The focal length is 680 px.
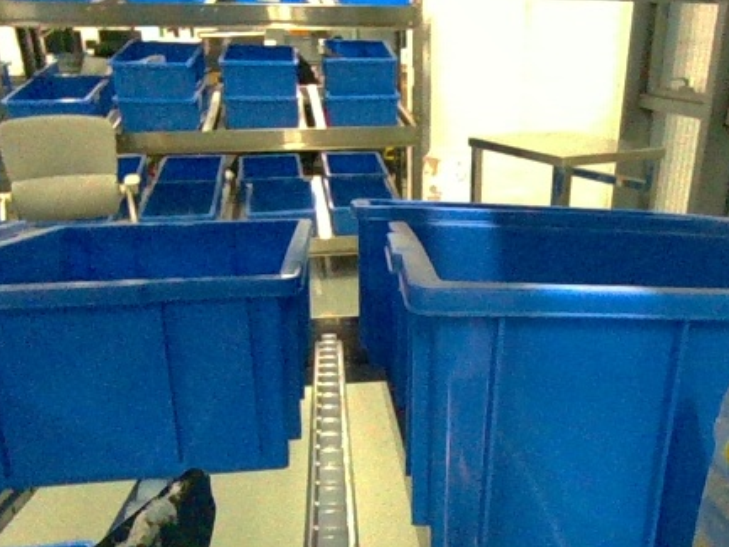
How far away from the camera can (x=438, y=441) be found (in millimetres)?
361

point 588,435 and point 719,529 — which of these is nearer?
point 719,529

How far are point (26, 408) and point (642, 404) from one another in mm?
463

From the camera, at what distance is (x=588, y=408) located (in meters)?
0.35

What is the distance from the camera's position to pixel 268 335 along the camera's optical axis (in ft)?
1.82

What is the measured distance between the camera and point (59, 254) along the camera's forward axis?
924 millimetres

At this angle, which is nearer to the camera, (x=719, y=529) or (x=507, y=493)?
(x=719, y=529)

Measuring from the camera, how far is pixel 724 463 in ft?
0.95

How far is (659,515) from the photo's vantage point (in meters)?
0.37

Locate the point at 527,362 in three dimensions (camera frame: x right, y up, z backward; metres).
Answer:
(0.085, -0.047, -0.345)

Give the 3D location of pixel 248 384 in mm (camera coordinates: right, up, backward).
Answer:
(-93, -91, -560)

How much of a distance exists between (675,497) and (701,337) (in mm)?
100

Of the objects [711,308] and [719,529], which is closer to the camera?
[719,529]

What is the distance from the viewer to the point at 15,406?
1.818ft

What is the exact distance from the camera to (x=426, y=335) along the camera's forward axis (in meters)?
0.35

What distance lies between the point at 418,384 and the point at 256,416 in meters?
0.24

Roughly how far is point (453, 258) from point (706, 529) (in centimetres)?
41.9

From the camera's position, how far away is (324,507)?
52.0 centimetres

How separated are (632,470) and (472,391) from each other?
0.11m

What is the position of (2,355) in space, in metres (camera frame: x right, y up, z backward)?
(-0.273, -0.064, -0.543)

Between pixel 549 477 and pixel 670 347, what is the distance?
3.84 inches
